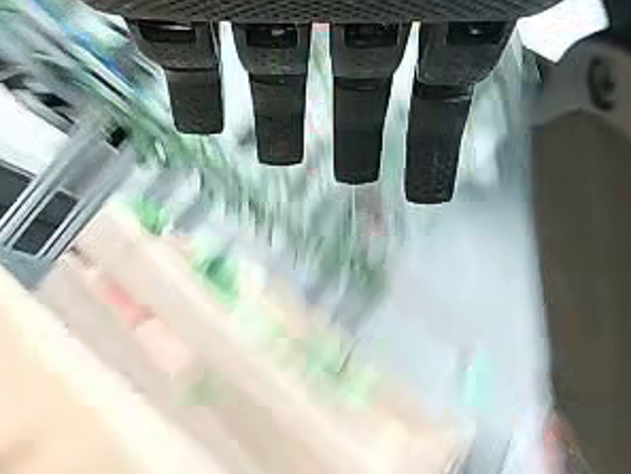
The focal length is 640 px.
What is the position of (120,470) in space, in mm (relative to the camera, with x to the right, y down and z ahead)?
(-83, 99, 272)

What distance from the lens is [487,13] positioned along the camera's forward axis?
0.077 metres

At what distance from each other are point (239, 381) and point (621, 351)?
0.541 metres

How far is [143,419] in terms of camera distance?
0.948ft

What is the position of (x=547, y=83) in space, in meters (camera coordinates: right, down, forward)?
(0.027, -0.018, 0.076)

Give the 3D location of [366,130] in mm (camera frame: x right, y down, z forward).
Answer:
(13, -27, 160)

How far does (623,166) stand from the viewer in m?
0.068

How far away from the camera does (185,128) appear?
15.9 cm

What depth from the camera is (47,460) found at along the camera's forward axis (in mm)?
286

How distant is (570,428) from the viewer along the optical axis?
0.321 ft

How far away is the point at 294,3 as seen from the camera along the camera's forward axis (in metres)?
0.076

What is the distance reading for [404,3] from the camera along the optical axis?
0.247 ft

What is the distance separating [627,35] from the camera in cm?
6.5
